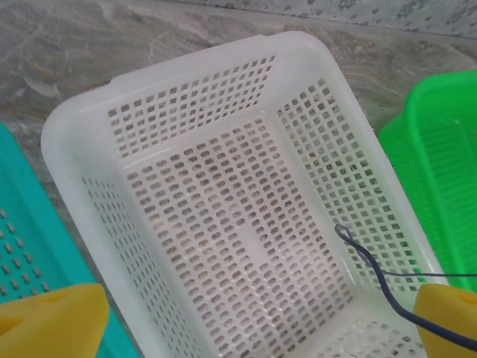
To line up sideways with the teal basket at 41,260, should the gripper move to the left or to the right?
left
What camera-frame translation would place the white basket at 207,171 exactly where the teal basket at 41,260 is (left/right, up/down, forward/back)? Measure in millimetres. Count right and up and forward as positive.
[-138, -82, -68]
